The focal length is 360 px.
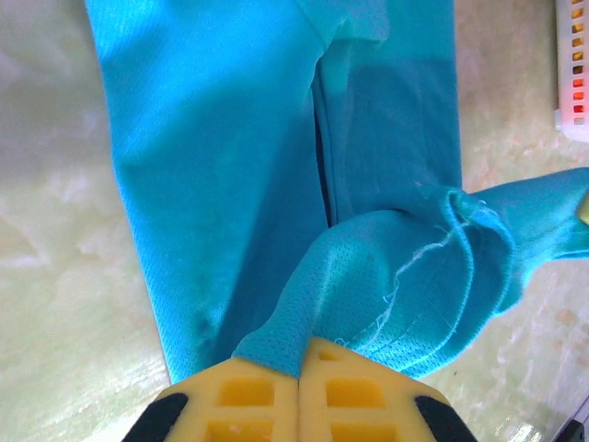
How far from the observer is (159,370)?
0.161 m

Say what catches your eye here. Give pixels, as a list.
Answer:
- teal cloth (276,313)

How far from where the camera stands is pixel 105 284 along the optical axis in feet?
0.476

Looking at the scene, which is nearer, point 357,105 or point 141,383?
point 141,383

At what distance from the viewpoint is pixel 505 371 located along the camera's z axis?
0.334m

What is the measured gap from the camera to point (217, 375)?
0.232 feet

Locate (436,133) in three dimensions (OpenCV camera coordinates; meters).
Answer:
(0.092, -0.057, 0.234)

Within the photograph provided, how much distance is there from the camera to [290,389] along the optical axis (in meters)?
0.066

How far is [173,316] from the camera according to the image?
0.509ft

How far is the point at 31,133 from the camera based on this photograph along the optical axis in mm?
127

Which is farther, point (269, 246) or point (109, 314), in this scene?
point (269, 246)

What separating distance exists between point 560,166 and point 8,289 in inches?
16.73

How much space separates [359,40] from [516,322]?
29.8 centimetres

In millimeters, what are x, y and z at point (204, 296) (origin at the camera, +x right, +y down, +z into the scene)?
(-40, 34, 161)

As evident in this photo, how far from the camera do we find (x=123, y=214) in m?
0.146

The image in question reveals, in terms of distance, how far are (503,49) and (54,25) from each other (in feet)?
0.956

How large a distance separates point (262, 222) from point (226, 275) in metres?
0.030

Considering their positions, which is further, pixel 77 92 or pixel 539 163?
pixel 539 163
